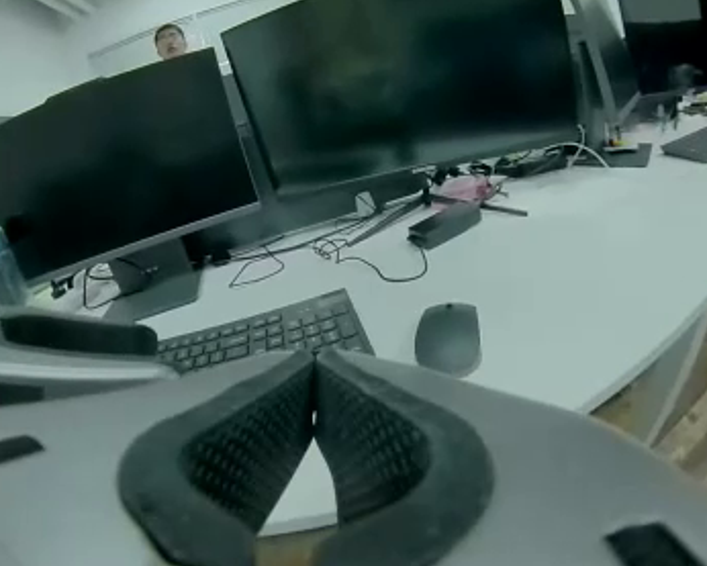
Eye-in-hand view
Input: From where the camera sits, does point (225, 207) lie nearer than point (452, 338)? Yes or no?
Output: no
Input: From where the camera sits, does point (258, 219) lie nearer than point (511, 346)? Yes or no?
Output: no
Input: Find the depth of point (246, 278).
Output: 57cm
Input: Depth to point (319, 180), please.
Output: 58cm
